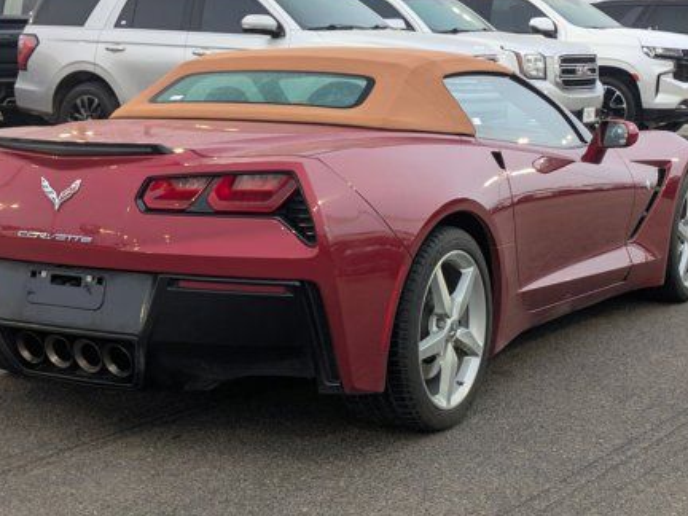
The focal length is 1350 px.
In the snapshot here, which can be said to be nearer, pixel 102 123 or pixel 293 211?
pixel 293 211

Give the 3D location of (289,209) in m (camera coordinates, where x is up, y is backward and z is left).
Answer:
(0.15, -4.07, 0.17)

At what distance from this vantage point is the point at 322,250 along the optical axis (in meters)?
3.98

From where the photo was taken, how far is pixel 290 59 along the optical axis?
558 centimetres

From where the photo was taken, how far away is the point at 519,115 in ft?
18.5

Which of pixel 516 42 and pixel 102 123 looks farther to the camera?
pixel 516 42

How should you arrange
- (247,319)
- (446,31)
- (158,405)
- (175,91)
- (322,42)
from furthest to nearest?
1. (446,31)
2. (322,42)
3. (175,91)
4. (158,405)
5. (247,319)

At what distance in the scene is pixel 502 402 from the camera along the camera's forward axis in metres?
4.95

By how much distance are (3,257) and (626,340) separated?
2874mm

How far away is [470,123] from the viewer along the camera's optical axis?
5.15 m

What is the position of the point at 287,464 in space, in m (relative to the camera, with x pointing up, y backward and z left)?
(-0.64, -4.22, 0.18)

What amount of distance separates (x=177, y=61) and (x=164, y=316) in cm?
904

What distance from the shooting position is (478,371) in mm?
4748

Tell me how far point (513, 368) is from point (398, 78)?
4.11 feet

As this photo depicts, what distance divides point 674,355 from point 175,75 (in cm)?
244

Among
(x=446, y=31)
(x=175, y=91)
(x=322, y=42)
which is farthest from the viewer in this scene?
(x=446, y=31)

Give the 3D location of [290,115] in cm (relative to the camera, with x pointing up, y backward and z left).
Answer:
(54, -511, 20)

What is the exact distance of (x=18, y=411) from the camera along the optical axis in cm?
479

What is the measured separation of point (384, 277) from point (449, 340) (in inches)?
21.9

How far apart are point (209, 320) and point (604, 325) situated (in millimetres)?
2735

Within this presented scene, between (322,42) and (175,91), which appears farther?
(322,42)

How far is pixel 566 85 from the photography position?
14.4 meters

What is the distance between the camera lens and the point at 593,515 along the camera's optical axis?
3.75m
